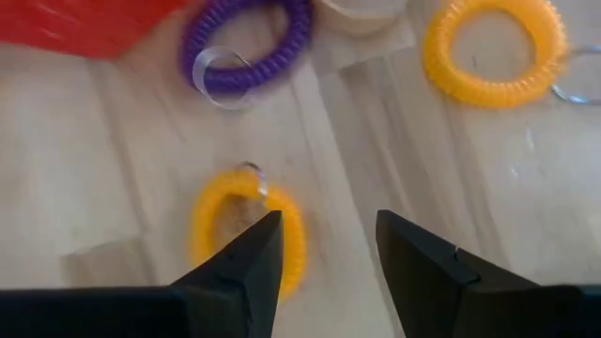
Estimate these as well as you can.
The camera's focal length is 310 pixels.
(1) Find the distance between the spot at [276, 237] and the camera.
[A] 15.9 centimetres
[B] 8.6 centimetres
Solution: B
(2) Find the distance between the spot at [419, 109] and the camera.
[A] 6.9 centimetres
[B] 12.5 centimetres
Solution: B
(3) Find the distance between the spot at [538, 233] and the camera.
[A] 12.1 centimetres
[B] 4.9 centimetres
[C] 7.7 centimetres
Solution: A
(4) Find the distance between the spot at [285, 232] and the camera.
[A] 8.5 centimetres
[B] 17.8 centimetres
[C] 5.9 centimetres
[D] 12.3 centimetres
Solution: D
(5) Find the distance between the spot at [514, 177] and the camera.
[A] 12.2 centimetres
[B] 18.2 centimetres
Solution: A
(6) Find the distance between the spot at [500, 37] and the camera.
[A] 18.1 centimetres
[B] 27.2 centimetres
[C] 12.0 centimetres
[D] 8.0 centimetres
Solution: C
